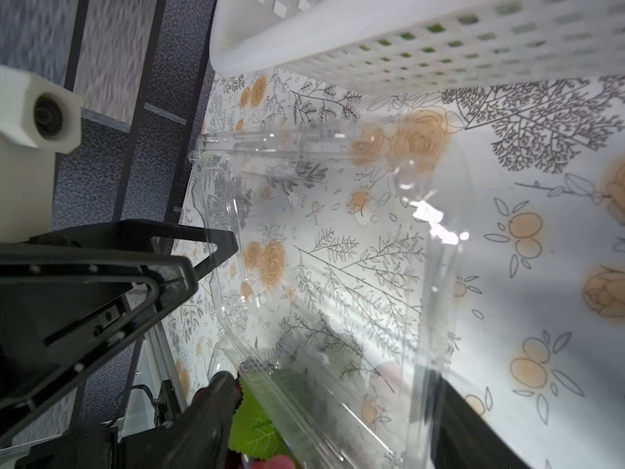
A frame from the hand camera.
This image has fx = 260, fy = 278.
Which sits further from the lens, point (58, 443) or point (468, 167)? Point (58, 443).
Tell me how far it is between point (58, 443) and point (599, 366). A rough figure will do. 0.48m.
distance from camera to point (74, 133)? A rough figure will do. 0.15m.
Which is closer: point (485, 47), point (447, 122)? Point (485, 47).
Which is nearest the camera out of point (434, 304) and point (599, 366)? Point (599, 366).
